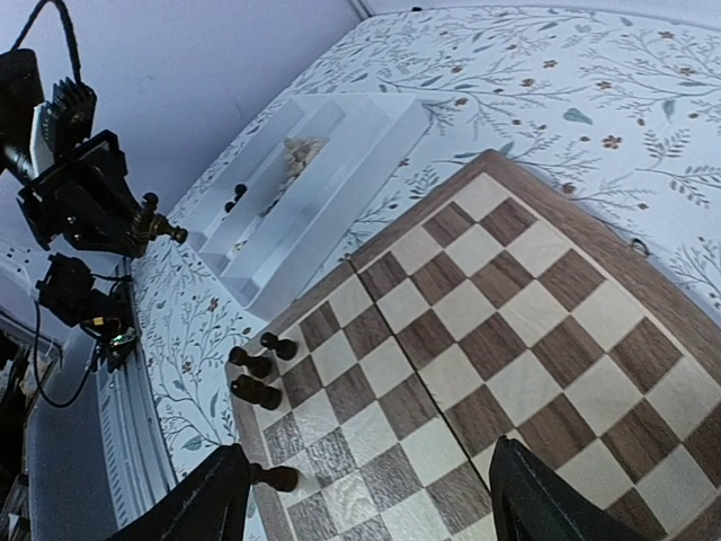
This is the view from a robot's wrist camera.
The scene depth at point (508, 504) is 8.0 cm.
The depth of point (483, 440) is 17.5 cm.
Measured point to point, point (508, 504) and point (473, 206) are 21.0 cm apart.
Point (58, 389) sits 58.8 cm from the camera.
The scene depth at point (473, 206) is 25.9 cm.
Between point (165, 187) and point (67, 99), the greater distance from the camera belongs to point (165, 187).
The depth of point (417, 210) is 28.6 cm.
